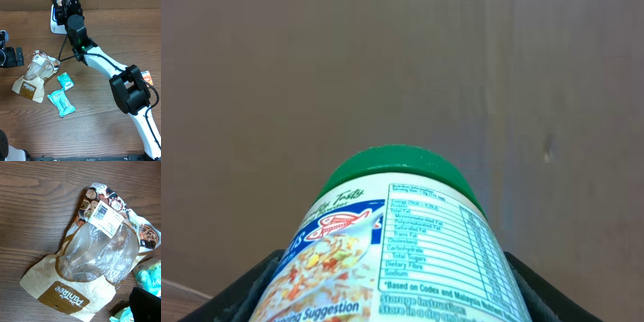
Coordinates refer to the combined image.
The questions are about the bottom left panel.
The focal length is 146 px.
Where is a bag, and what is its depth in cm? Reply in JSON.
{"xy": [95, 259], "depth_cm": 21.9}
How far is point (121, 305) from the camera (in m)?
0.29
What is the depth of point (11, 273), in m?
0.26
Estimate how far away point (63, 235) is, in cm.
26.4
